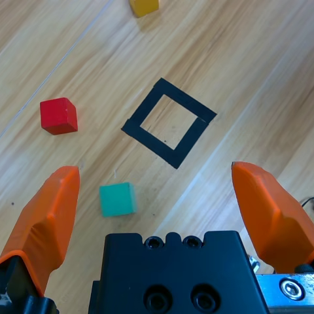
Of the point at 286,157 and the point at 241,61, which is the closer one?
the point at 286,157

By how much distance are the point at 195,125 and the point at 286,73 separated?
15.6cm

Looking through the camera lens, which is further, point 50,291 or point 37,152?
point 37,152

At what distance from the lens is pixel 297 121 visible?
1.240 ft

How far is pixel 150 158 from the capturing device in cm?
37.7

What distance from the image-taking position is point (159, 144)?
0.381 meters

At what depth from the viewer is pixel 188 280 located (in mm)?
69

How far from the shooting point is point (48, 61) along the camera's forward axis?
414 millimetres

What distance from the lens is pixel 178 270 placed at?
72 millimetres

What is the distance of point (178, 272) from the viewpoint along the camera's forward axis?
0.071m

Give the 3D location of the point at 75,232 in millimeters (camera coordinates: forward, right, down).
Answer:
(362, -117, 109)

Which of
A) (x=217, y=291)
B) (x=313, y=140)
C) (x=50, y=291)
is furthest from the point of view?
(x=313, y=140)

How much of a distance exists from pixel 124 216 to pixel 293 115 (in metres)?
0.282

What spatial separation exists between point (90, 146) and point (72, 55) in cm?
15.8

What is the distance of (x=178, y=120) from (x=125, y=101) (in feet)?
0.287

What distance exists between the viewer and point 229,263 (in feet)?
0.241

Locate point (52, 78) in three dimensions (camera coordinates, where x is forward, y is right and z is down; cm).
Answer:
(40.9, -17.0, -12.9)
